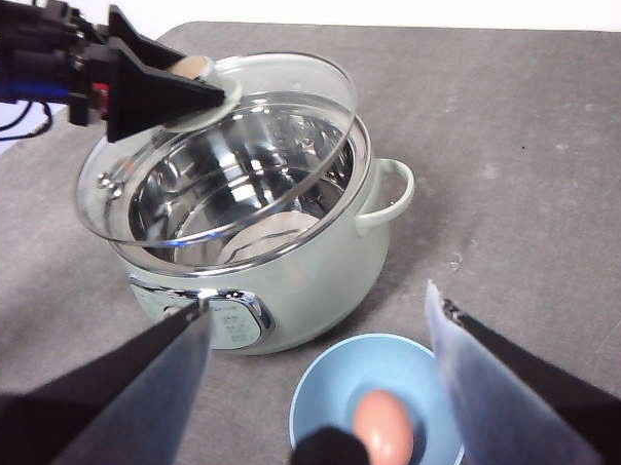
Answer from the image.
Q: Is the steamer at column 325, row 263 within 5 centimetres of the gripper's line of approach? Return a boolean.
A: False
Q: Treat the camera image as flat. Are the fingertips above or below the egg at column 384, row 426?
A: Above.
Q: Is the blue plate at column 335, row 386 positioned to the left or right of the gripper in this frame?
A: Right.
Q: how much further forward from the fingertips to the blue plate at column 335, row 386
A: 17.3 centimetres.
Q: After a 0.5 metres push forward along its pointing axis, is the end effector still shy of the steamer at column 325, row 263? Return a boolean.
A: False
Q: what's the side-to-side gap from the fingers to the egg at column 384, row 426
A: 4.3 centimetres right.
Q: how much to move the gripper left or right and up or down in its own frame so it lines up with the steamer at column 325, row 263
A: 0.2 centimetres right, 8.6 centimetres down.
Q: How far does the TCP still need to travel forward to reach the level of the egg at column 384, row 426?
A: 13.4 centimetres.
